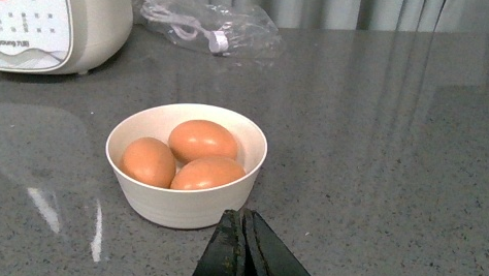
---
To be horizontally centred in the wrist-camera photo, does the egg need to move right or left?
Right.

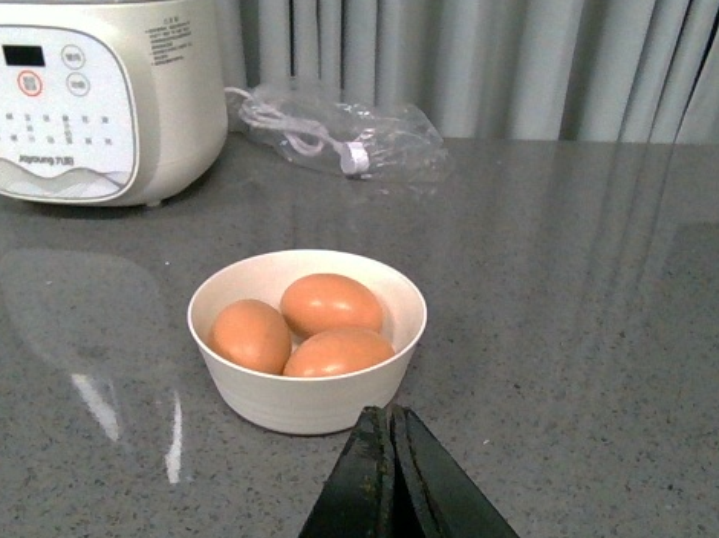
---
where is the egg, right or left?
Left.

